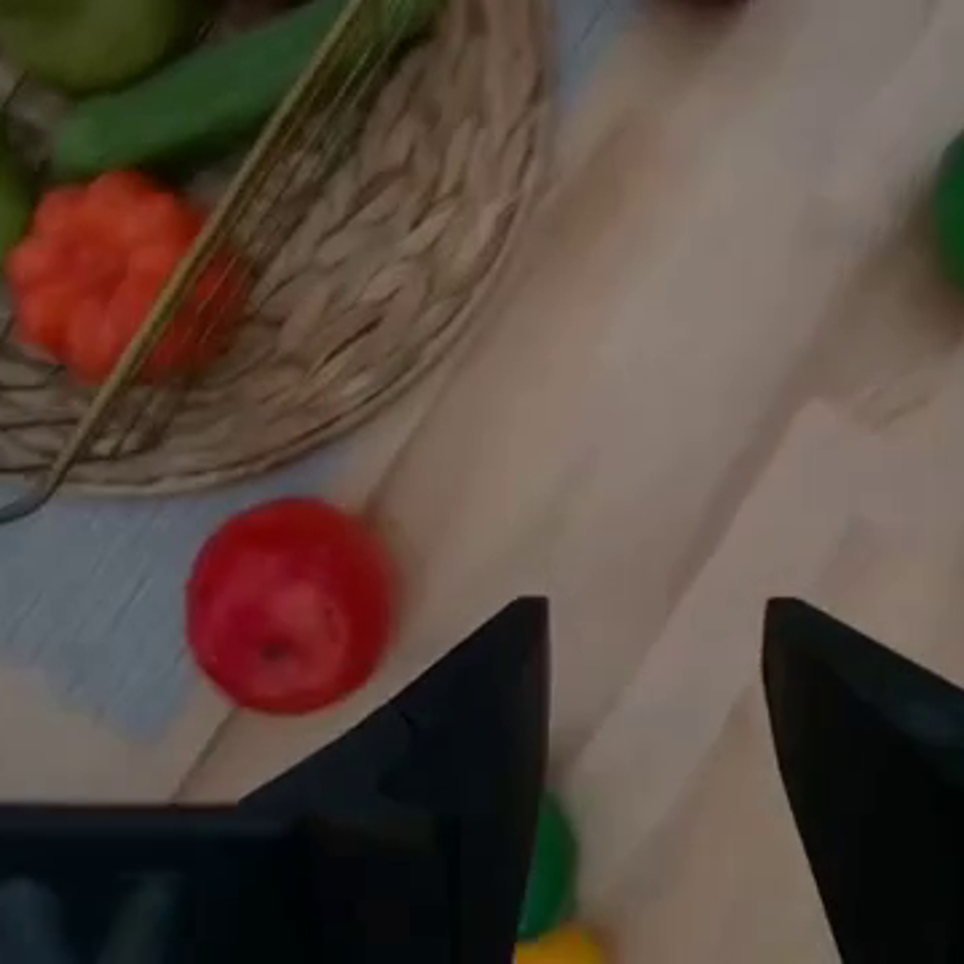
Prompt: would the red apple @ x=290, y=609 be more than 10 cm across
(Y/N)
Response: N

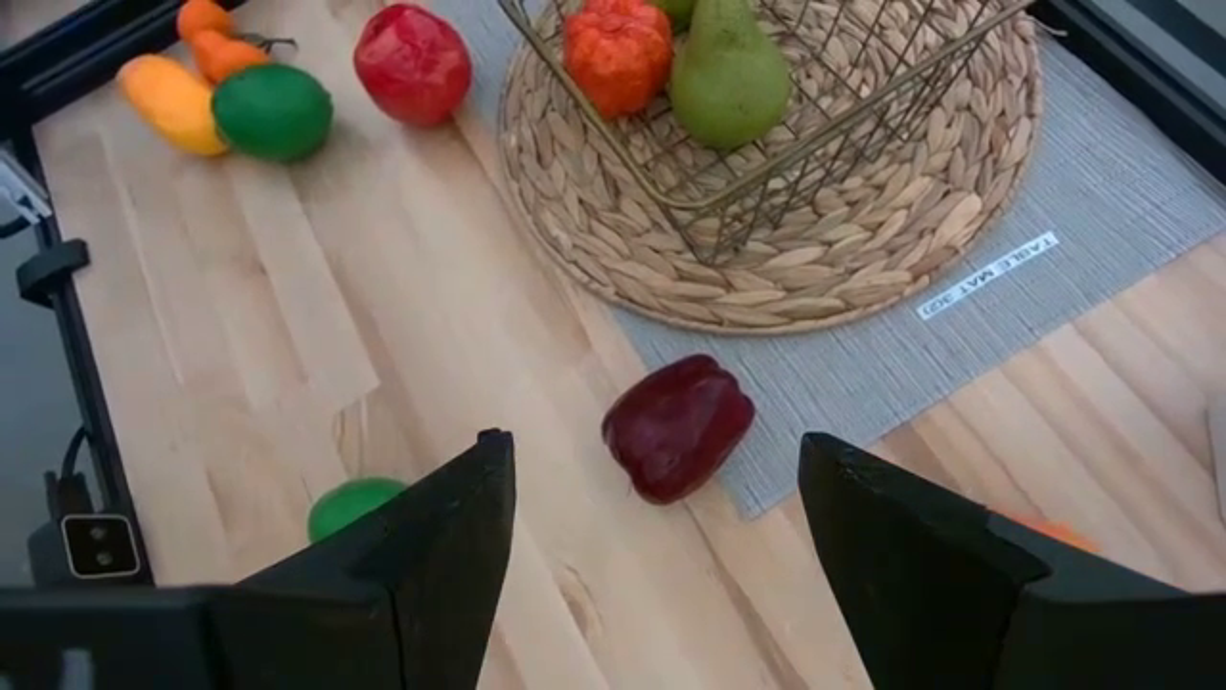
Prompt: would the dark red plum @ x=675, y=426 be more than 6 cm across
(Y/N)
Response: Y

